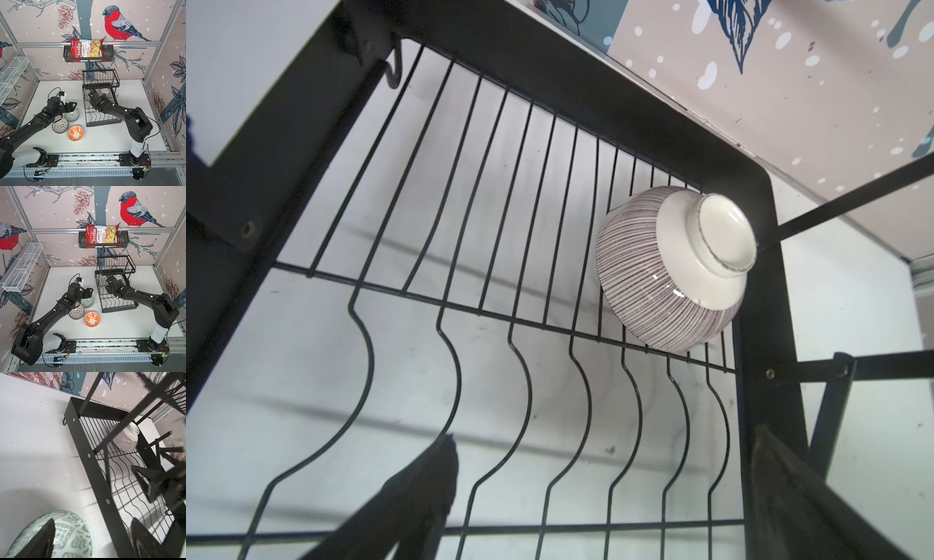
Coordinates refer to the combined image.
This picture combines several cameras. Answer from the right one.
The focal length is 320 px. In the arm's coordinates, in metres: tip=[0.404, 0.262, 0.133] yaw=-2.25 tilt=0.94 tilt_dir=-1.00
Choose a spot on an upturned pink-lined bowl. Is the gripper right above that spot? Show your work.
Upturned pink-lined bowl: at (670, 271)
Spot straight below the gripper: (528, 437)
Offset right in the picture ≈ 0.068 m
Offset up in the picture ≈ 0.089 m
Picture right, in the arm's axes = (cos(yaw), sin(yaw)) = (cos(-2.25), sin(-2.25)) = (-0.628, -0.778)
Picture up, in the arm's axes = (-sin(yaw), cos(yaw)) = (0.778, -0.628)
Move = offset right × picture right + offset up × picture up = 0.068 × (-0.628, -0.778) + 0.089 × (0.778, -0.628) = (0.027, -0.109) m
Target = tip + move = (0.404, 0.262) + (0.027, -0.109) = (0.431, 0.153) m
Length of the move = √(0.027² + (-0.109)²) = 0.112 m
Lined up (within 0.02 m)? 0.112 ≥ 0.02, so no
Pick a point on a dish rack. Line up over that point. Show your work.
Dish rack: at (572, 87)
Spot straight below the gripper: (528, 437)
Offset right in the picture ≈ 0.003 m
Offset up in the picture ≈ 0.230 m
Picture right, in the arm's axes = (cos(yaw), sin(yaw)) = (cos(-2.25), sin(-2.25)) = (-0.628, -0.778)
Picture up, in the arm's axes = (-sin(yaw), cos(yaw)) = (0.778, -0.628)
Move = offset right × picture right + offset up × picture up = 0.003 × (-0.628, -0.778) + 0.230 × (0.778, -0.628) = (0.177, -0.147) m
Target = tip + move = (0.404, 0.262) + (0.177, -0.147) = (0.581, 0.115) m
Length of the move = √(0.177² + (-0.147)²) = 0.230 m
Lined up before moving (within 0.02 m)? 0.230 ≥ 0.02, so no
